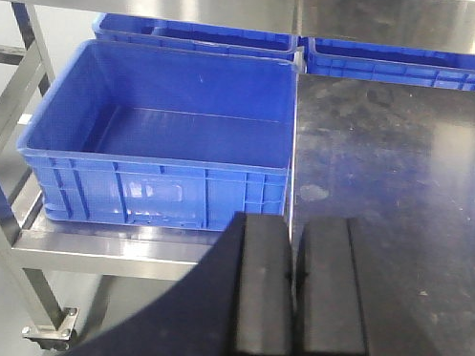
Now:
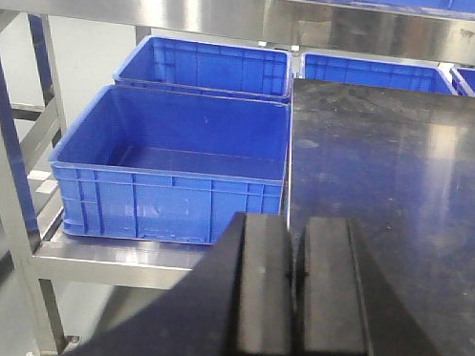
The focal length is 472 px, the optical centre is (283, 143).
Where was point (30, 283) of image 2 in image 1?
[13, 271]
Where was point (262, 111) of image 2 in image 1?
[264, 69]
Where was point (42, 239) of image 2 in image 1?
[21, 226]
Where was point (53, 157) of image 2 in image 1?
[22, 143]
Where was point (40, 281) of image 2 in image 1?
[24, 269]
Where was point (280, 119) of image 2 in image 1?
[285, 80]
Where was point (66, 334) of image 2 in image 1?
[62, 306]
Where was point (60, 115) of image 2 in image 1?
[45, 60]
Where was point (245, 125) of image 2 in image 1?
[245, 85]
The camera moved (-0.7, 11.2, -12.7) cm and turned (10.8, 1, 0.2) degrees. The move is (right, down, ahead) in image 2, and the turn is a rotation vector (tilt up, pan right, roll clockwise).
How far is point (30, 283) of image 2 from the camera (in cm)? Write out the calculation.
In image 1: (13, 271)
Lens distortion: small
Corrected for the turn = (13, 271) rotated by (-10.8, -1, -0.2) degrees = (-18, 376)
Shift in y = 376 − 283 = 93 px
Pixels from centre = 376 − 143 = 233 px
Depth = (focal length × move down − pixels from centre × move ahead) / shift = (472 × 11.2 − 233 × (-12.7)) / 93 = (5286.4 − (-2959.1)) / 93 = 8245.5 / 93 = 88.7 cm
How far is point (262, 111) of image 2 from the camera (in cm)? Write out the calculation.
In image 1: (264, 69)
Lens distortion: small
Corrected for the turn = (264, 69) rotated by (-10.8, -1, -0.2) degrees = (256, 159)
Shift in y = 159 − 111 = 48 px
Pixels from centre = 159 − 143 = 16 px
Depth = (focal length × move down − pixels from centre × move ahead) / shift = (472 × 11.2 − 16 × (-12.7)) / 48 = (5286.4 − (-203.2)) / 48 = 5489.6 / 48 = 114.4 cm
